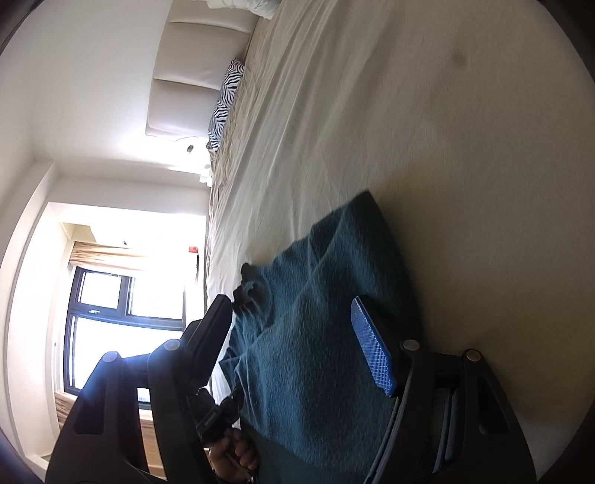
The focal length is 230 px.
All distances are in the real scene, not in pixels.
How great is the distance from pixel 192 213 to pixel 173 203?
23.3cm

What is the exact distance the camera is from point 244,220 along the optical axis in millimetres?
426

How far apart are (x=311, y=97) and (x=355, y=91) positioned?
0.082m

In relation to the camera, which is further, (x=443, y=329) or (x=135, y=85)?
(x=135, y=85)

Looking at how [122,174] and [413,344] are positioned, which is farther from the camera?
[122,174]

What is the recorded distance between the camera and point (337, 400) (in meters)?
0.123

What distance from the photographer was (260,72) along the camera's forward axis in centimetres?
56.7

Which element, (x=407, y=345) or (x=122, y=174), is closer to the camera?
(x=407, y=345)

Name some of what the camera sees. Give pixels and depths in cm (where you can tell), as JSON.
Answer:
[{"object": "bright window", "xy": [123, 328]}, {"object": "sweater", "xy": [316, 353], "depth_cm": 14.9}]

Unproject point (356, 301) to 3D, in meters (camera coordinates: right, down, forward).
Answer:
(0.031, 0.030, 0.106)

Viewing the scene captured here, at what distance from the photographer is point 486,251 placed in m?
0.070

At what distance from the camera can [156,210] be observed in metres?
1.954

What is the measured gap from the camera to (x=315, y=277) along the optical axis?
16.3 cm

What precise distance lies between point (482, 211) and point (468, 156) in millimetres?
26

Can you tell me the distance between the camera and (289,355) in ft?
0.589

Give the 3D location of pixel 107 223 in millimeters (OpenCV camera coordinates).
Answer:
(-2020, -175, 1896)

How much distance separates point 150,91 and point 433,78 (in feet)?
6.039

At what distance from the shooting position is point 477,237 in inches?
2.93
